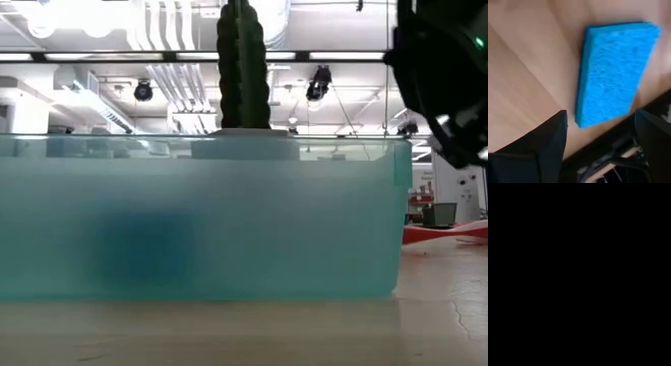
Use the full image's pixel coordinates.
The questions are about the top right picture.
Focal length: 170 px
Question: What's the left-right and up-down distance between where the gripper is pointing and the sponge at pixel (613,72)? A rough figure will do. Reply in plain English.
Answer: Shift it 1 cm to the right and 2 cm up.

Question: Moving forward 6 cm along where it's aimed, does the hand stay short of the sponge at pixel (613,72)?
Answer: no

